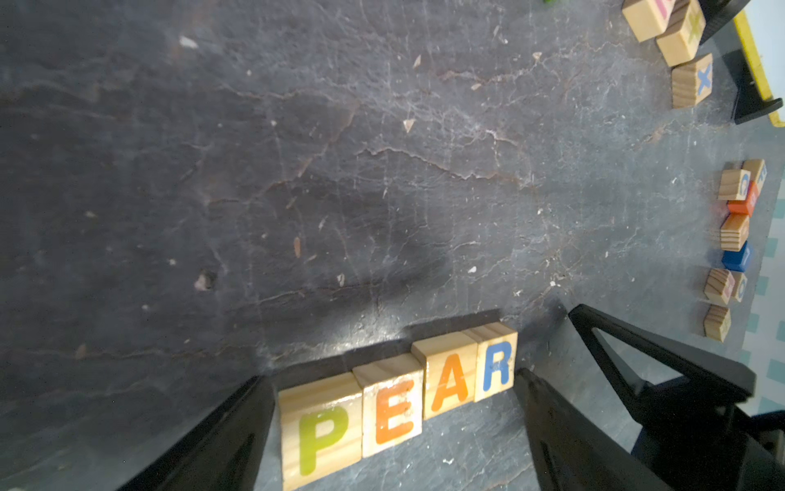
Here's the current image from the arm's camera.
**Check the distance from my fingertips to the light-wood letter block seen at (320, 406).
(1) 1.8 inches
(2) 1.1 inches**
2

